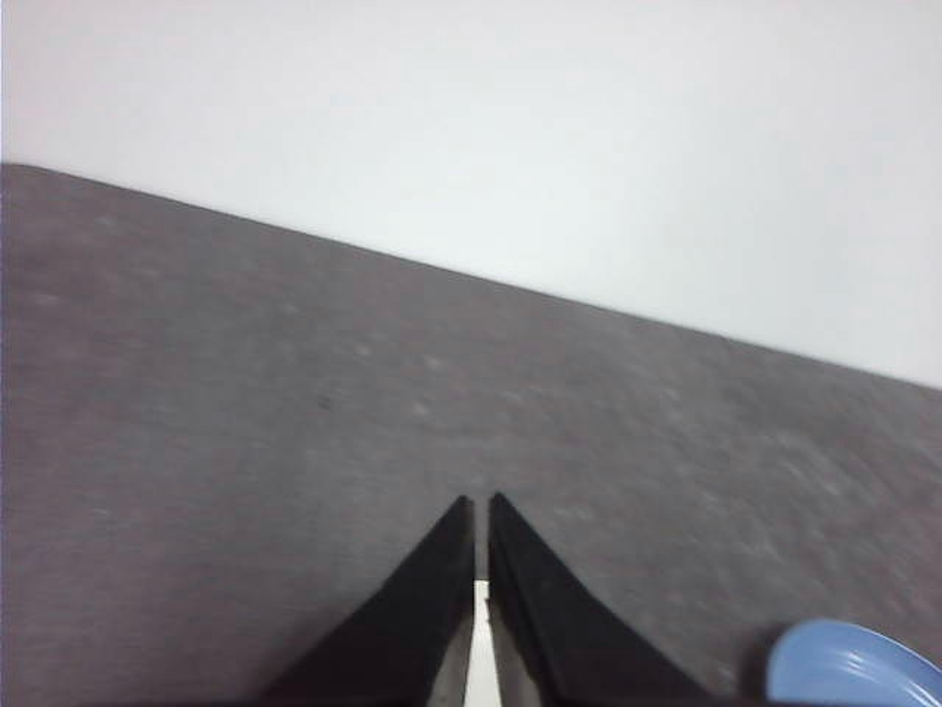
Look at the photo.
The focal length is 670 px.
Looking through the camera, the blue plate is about 44.6 cm away.
